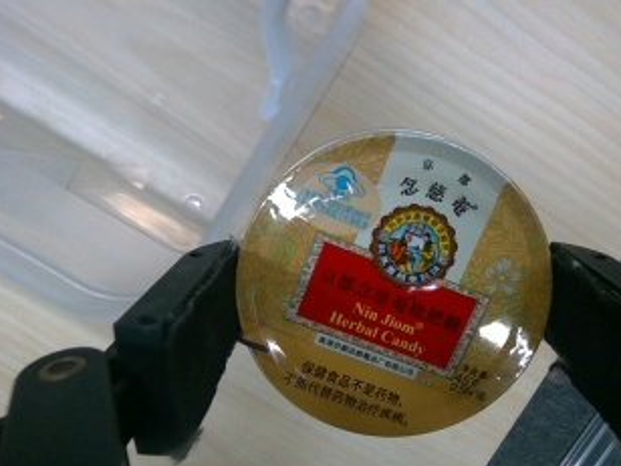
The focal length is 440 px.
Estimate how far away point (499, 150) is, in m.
0.25
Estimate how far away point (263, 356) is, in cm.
9.0
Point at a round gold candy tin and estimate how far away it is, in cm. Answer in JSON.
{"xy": [394, 271], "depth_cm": 8.8}
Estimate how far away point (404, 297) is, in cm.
8.9
